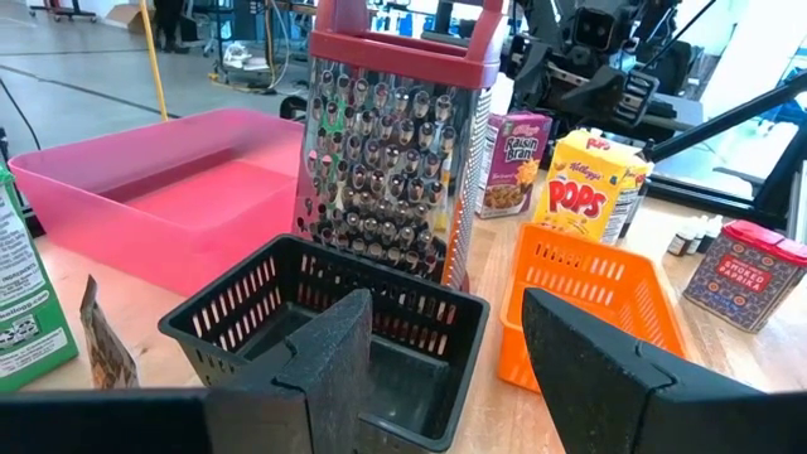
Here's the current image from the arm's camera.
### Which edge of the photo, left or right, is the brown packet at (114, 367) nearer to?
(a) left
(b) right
a

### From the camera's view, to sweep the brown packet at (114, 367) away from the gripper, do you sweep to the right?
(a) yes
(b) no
b

